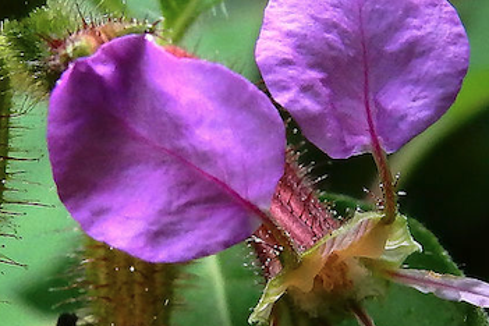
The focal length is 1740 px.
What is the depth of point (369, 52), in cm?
8.0
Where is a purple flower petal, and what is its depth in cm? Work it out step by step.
Pixel: (162, 151)
Edge pixels: (50, 101), (268, 201)
Size in the image = sqrt((268 - 50)^2 + (201 - 101)^2) = 240 px
Real size ≈ 1.0 cm
Depth = focal length * real size / size in the image = 1740 * 1.0 / 240 = 7.2 cm
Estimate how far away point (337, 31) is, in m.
0.079
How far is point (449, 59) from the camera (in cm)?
8.0
